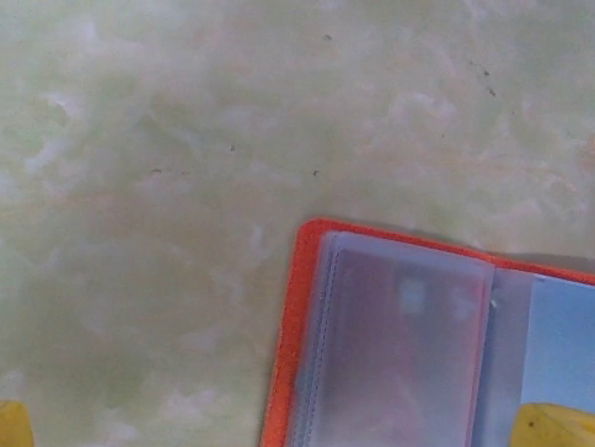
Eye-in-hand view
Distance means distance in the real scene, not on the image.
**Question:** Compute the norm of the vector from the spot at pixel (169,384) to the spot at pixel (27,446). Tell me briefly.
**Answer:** Just about 5.2 cm.

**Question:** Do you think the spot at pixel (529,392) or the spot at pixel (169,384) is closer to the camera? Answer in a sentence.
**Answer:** It's the spot at pixel (169,384).

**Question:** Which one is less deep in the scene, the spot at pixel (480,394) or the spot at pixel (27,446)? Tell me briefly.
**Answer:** The spot at pixel (27,446), by the look of it.

